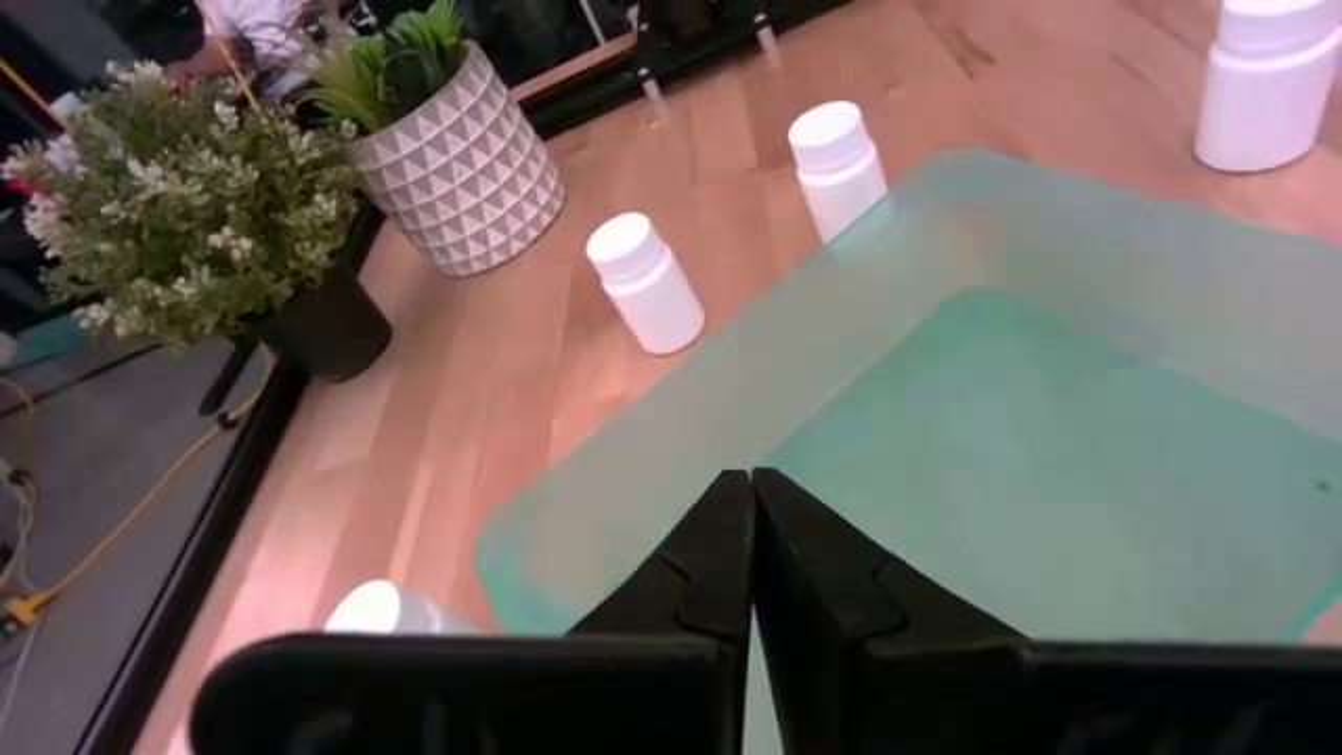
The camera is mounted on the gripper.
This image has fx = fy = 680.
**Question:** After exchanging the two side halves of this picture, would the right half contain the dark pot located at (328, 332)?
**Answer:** yes

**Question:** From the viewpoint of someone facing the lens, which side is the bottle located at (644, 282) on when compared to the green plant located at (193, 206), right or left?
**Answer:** left

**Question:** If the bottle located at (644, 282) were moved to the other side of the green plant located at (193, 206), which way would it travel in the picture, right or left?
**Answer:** left

